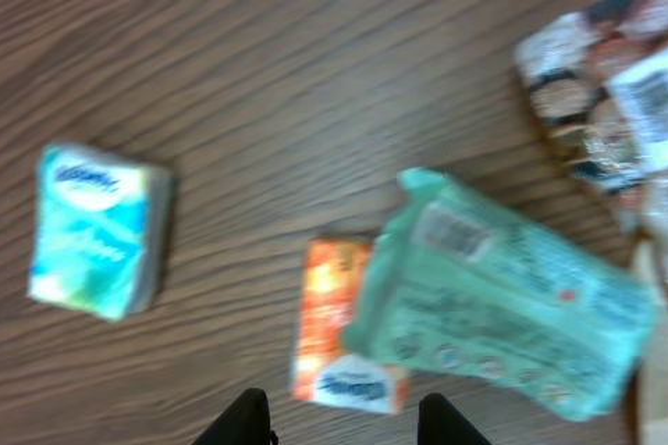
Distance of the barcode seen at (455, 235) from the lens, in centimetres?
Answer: 17.3 centimetres
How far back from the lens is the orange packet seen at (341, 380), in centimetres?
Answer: 20.0 centimetres
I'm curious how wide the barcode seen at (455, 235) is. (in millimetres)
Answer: 14 millimetres
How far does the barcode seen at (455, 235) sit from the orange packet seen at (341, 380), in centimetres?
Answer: 8.2 centimetres
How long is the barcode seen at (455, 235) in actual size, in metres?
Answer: 0.027 metres
